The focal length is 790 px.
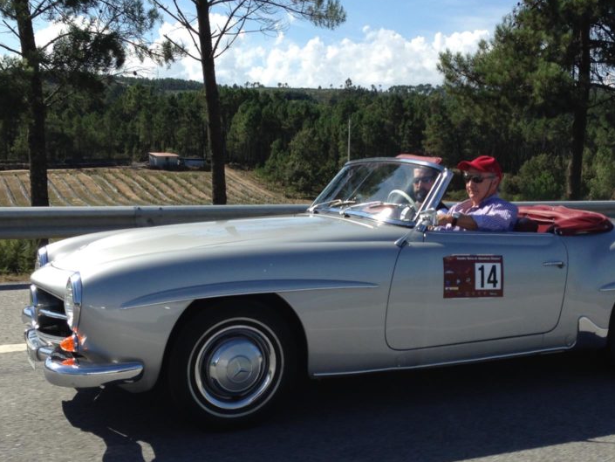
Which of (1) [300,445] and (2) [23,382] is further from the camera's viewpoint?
(2) [23,382]

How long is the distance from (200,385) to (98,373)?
48 centimetres

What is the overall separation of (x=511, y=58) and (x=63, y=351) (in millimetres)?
21768

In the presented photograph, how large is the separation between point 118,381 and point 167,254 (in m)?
0.63

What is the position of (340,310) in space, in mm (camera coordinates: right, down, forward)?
(165, 394, 3885)

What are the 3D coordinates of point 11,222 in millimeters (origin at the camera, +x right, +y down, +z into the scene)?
(-3017, -88, 8188)

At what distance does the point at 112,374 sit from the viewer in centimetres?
348

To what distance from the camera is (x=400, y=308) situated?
4009mm

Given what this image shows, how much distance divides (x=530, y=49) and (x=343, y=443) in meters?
21.7

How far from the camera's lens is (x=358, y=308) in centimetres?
392

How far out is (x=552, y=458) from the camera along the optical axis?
346 cm

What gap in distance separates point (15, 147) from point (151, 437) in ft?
85.8

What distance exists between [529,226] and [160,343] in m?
2.32

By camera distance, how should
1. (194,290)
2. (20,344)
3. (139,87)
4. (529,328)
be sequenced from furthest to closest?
(139,87)
(20,344)
(529,328)
(194,290)

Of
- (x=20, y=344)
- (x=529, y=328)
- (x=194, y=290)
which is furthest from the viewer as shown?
(x=20, y=344)

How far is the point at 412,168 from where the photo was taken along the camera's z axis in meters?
4.67

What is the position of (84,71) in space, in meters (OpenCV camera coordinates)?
(-4.53, -3.24, 16.24)

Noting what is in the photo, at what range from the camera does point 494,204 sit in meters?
4.71

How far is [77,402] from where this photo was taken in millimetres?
4187

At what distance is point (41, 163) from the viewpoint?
1658cm

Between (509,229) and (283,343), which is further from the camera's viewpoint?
(509,229)

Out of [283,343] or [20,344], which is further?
[20,344]

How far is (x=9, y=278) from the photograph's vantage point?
8279 millimetres
